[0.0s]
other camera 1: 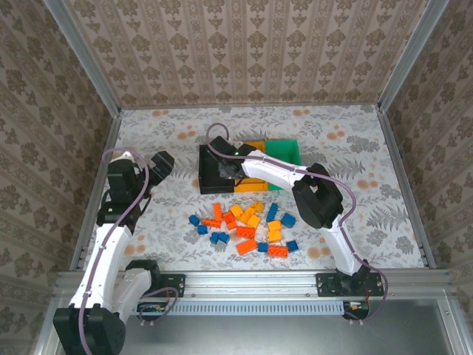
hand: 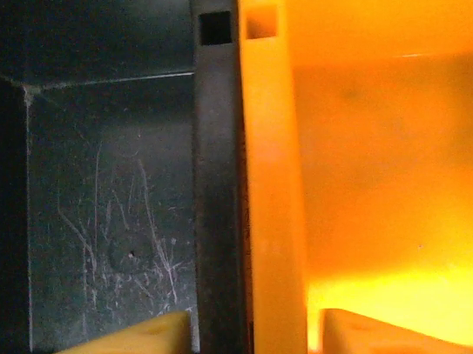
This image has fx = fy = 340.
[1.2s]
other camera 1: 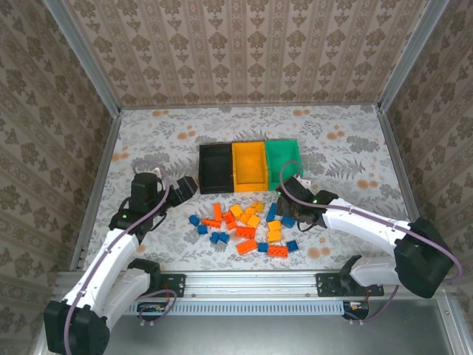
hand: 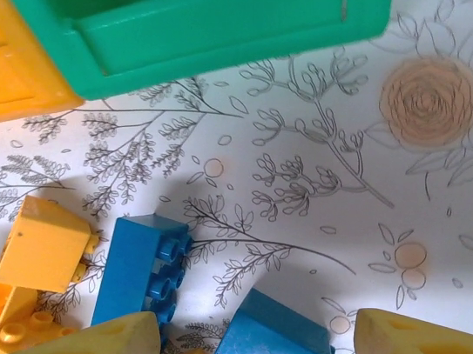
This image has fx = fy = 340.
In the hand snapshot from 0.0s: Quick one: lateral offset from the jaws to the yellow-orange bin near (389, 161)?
0.055 m to the right.
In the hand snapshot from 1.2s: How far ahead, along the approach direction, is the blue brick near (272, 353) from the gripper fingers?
About 0.017 m.
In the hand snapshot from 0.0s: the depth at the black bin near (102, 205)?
About 0.150 m.
